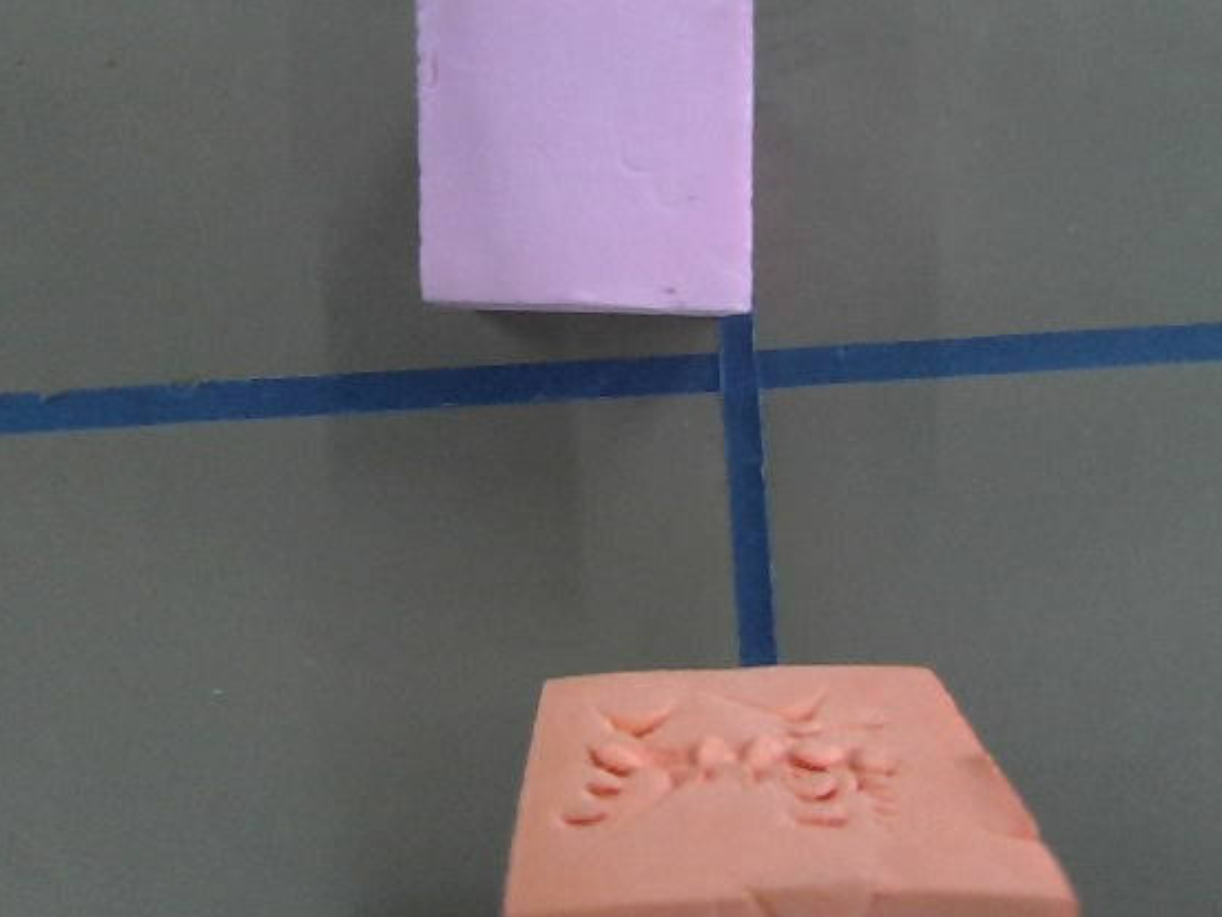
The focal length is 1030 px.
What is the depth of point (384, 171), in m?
0.247
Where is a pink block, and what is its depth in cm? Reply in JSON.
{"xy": [583, 109], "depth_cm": 19.1}
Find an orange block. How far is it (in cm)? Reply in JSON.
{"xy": [740, 791], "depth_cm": 13.1}
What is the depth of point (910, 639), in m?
0.263
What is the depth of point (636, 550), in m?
0.257
